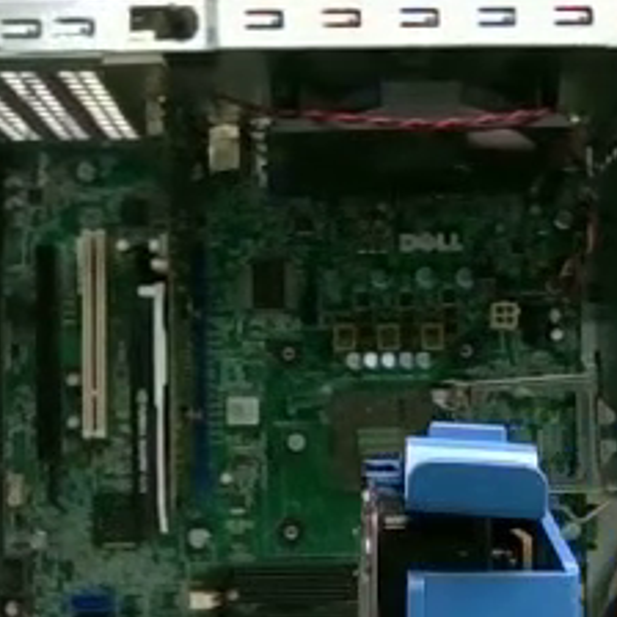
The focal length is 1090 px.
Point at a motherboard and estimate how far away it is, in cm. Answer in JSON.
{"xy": [227, 331], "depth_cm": 45.9}
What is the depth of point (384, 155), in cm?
35.5
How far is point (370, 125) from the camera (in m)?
0.320
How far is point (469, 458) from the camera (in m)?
0.132
